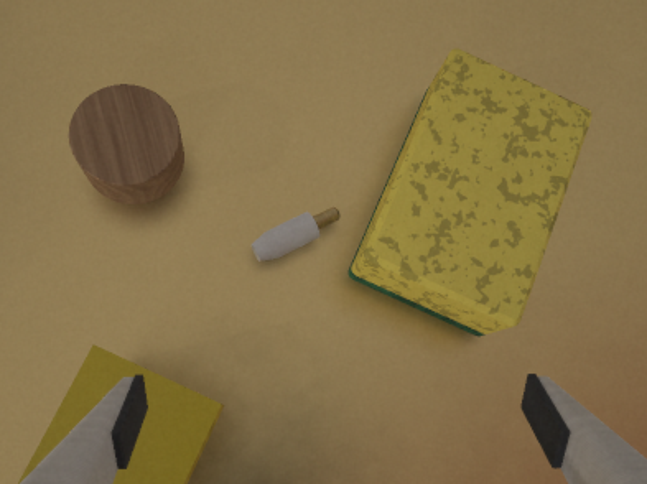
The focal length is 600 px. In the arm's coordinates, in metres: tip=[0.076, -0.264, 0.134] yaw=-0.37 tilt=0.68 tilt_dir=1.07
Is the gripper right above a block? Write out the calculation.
Block: at (145, 474)
Spot straight below the gripper: (292, 397)
Offset right in the image ≈ -0.045 m
Offset up in the image ≈ -0.021 m
Image right, in the arm's axes = (cos(yaw), sin(yaw)) = (cos(-0.37), sin(-0.37)) = (0.932, -0.362)
Image up, in the arm's axes = (-sin(yaw), cos(yaw)) = (0.362, 0.932)
Move = offset right × image right + offset up × image up = -0.045 × (0.932, -0.362) + (-0.021) × (0.362, 0.932) = (-0.050, -0.003) m
Goal = tip + move = (0.076, -0.264) + (-0.050, -0.003) = (0.026, -0.267) m
Distance to move = √((-0.050)² + (-0.003)²) = 0.050 m
Lined up (within 0.02 m)? 0.050 ≥ 0.02, so no
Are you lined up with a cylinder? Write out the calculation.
Cylinder: at (127, 144)
Spot straight below the gripper: (292, 397)
Offset right in the image ≈ -0.061 m
Offset up in the image ≈ 0.088 m
Image right, in the arm's axes = (cos(yaw), sin(yaw)) = (cos(-0.37), sin(-0.37)) = (0.932, -0.362)
Image up, in the arm's axes = (-sin(yaw), cos(yaw)) = (0.362, 0.932)
Move = offset right × image right + offset up × image up = -0.061 × (0.932, -0.362) + 0.088 × (0.362, 0.932) = (-0.025, 0.104) m
Goal = tip + move = (0.076, -0.264) + (-0.025, 0.104) = (0.051, -0.160) m
Distance to move = √((-0.025)² + 0.104²) = 0.107 m
Lined up (within 0.02 m)? 0.107 ≥ 0.02, so no
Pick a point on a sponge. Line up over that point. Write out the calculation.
Sponge: at (473, 196)
Spot straight below the gripper: (292, 397)
Offset right in the image ≈ 0.060 m
Offset up in the image ≈ 0.069 m
Image right, in the arm's axes = (cos(yaw), sin(yaw)) = (cos(-0.37), sin(-0.37)) = (0.932, -0.362)
Image up, in the arm's axes = (-sin(yaw), cos(yaw)) = (0.362, 0.932)
Move = offset right × image right + offset up × image up = 0.060 × (0.932, -0.362) + 0.069 × (0.362, 0.932) = (0.081, 0.043) m
Goal = tip + move = (0.076, -0.264) + (0.081, 0.043) = (0.157, -0.221) m
Distance to move = √(0.081² + 0.043²) = 0.092 m
Lined up to begin with (within 0.02 m)? 0.092 ≥ 0.02, so no
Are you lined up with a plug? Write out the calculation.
Plug: at (292, 234)
Spot straight below the gripper: (292, 397)
Offset right in the image ≈ -0.002 m
Offset up in the image ≈ 0.059 m
Image right, in the arm's axes = (cos(yaw), sin(yaw)) = (cos(-0.37), sin(-0.37)) = (0.932, -0.362)
Image up, in the arm's axes = (-sin(yaw), cos(yaw)) = (0.362, 0.932)
Move = offset right × image right + offset up × image up = -0.002 × (0.932, -0.362) + 0.059 × (0.362, 0.932) = (0.019, 0.056) m
Goal = tip + move = (0.076, -0.264) + (0.019, 0.056) = (0.095, -0.208) m
Distance to move = √(0.019² + 0.056²) = 0.059 m
Lined up (within 0.02 m)? 0.059 ≥ 0.02, so no
